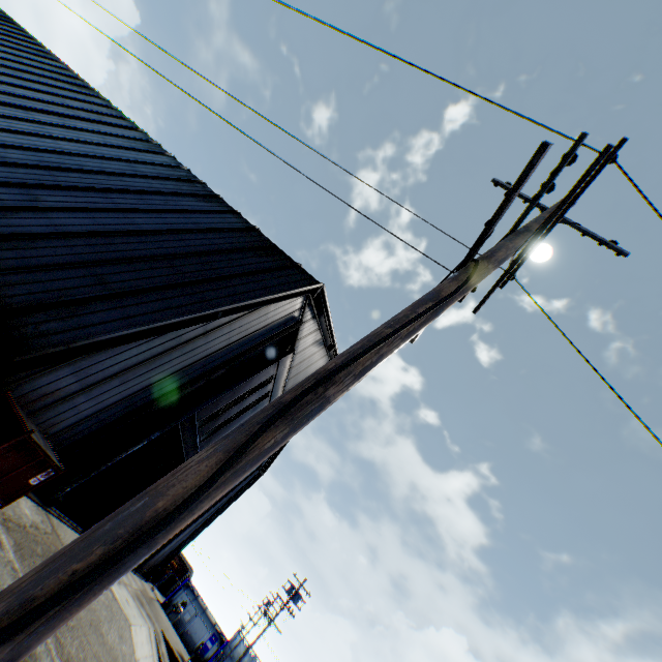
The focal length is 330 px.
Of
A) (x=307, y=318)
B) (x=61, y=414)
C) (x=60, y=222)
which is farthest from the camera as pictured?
(x=307, y=318)

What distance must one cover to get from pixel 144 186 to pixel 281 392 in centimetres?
1224

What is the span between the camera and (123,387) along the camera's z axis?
9.64m

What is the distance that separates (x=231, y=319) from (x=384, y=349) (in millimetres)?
9871

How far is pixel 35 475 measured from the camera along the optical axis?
275 inches

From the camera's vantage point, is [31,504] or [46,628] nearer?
[46,628]

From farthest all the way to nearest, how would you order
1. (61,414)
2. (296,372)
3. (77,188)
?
(296,372) > (77,188) > (61,414)

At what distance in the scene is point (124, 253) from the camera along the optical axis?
1009 cm

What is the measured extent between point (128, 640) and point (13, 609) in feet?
49.8

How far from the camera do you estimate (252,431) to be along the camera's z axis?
1543mm

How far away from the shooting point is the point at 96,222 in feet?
35.0

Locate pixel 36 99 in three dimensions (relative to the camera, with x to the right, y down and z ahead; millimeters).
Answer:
(-13940, -10951, 15680)

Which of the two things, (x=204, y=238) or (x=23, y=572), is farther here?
(x=204, y=238)

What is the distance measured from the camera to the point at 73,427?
30.4 ft

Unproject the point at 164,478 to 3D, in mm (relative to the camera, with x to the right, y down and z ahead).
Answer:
(-682, 605, 1359)

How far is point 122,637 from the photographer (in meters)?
10.4

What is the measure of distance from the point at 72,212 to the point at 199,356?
601 cm

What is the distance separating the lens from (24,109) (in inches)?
573

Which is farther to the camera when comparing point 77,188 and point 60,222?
point 77,188

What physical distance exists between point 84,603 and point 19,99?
73.8ft

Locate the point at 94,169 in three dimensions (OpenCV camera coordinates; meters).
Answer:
(-9.42, -6.45, 13.20)

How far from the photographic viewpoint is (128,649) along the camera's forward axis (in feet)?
35.0

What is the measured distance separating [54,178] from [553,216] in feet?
49.3
